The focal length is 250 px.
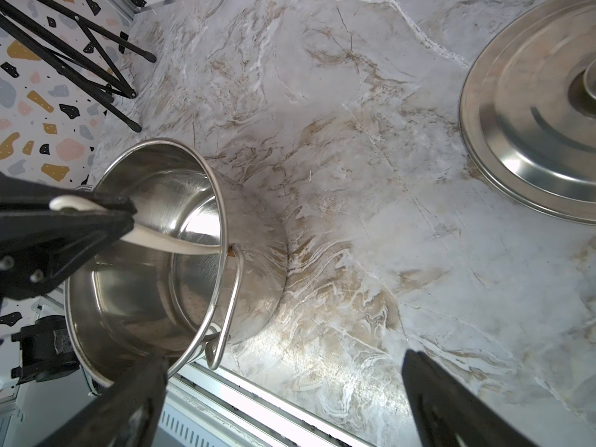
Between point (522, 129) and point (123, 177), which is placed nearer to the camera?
point (522, 129)

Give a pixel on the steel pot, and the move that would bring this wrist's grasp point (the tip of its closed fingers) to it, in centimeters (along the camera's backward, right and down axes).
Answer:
(152,306), offset (-29.9, -23.3, 7.4)

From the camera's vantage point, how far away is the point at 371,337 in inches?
12.92

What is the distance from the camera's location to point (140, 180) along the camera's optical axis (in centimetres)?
36.0

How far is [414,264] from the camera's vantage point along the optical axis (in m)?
0.323

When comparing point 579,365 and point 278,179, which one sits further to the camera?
point 278,179

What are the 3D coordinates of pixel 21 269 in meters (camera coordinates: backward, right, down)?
(-0.140, -0.163, 0.025)

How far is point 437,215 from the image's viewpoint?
1.059ft

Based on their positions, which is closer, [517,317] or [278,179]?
[517,317]

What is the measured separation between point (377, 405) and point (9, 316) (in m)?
0.857

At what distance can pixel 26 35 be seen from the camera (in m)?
0.412

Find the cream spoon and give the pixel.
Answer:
(171, 246)

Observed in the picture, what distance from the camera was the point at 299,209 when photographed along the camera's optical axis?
395mm

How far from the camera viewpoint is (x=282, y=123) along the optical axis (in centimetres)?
43.4

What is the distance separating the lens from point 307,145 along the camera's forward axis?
409 mm

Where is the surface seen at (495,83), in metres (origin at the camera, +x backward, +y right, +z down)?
(-0.321, 0.245, -0.163)

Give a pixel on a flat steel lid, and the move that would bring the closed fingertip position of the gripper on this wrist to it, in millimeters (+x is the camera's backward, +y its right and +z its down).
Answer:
(555, 155), offset (-186, 281, -119)

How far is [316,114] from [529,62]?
0.268m

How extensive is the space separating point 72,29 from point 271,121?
584 mm

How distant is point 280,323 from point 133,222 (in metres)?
0.270
